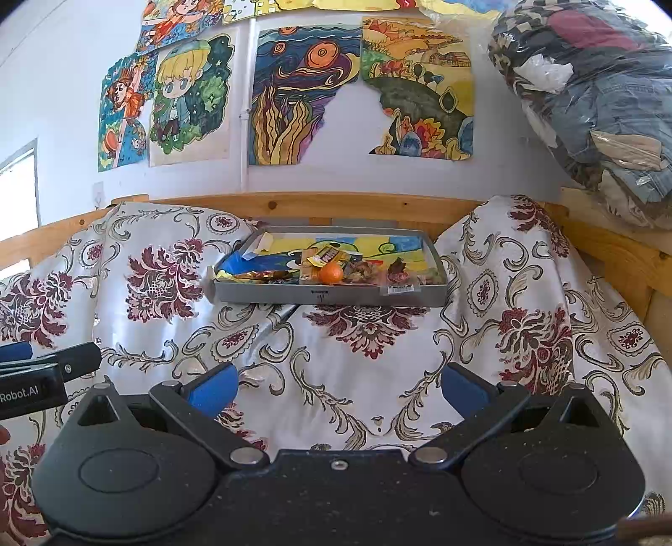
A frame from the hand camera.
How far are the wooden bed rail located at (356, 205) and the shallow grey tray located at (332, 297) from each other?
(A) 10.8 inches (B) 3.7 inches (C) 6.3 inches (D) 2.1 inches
A
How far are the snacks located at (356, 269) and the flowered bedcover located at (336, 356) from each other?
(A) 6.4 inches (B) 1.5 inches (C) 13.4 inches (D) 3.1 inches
A
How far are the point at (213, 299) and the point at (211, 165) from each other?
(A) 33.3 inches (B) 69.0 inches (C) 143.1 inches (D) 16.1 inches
D
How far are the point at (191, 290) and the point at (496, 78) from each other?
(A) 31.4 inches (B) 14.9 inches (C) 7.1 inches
A
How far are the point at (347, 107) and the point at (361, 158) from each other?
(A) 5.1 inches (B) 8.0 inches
A
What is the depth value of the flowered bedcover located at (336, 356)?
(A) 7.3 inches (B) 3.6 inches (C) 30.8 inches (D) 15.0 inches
D
